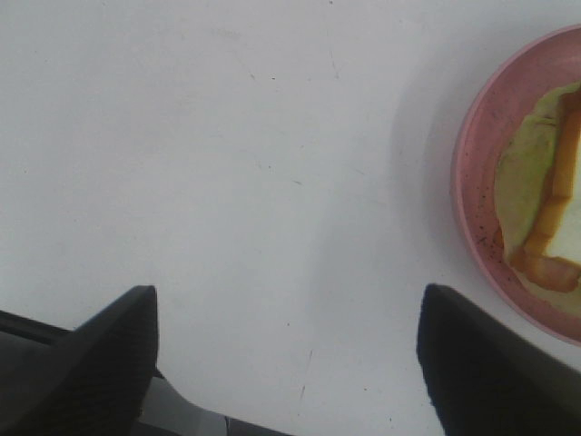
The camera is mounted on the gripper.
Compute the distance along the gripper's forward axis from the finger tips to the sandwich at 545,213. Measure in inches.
5.8 in

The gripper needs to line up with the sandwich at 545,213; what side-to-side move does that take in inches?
Right by 6.1 in

